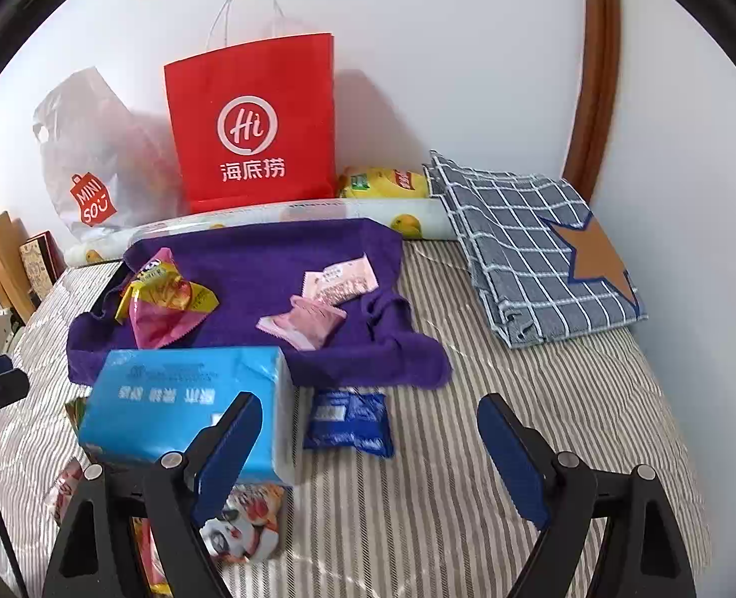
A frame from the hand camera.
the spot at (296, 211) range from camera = 372 millimetres
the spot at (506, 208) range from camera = 395 millimetres
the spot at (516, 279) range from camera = 291 millimetres
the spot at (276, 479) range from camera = 151 millimetres
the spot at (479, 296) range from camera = 333 millimetres
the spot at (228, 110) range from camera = 316 millimetres
